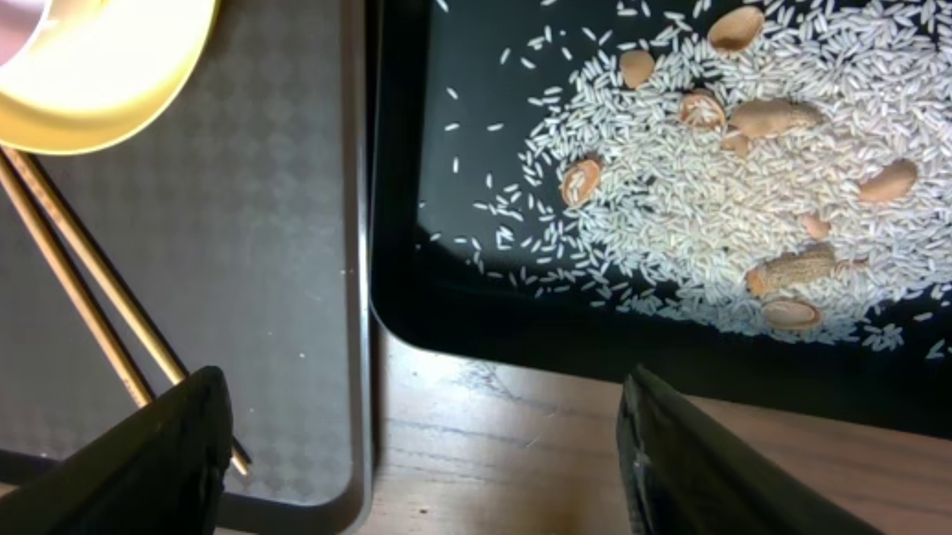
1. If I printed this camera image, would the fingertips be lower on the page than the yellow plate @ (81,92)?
Yes.
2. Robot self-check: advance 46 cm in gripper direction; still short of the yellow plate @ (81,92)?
No.
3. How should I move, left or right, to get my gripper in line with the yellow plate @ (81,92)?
Going by the photo, left.
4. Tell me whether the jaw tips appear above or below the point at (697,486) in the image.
In the image, the jaw tips are above the point at (697,486).
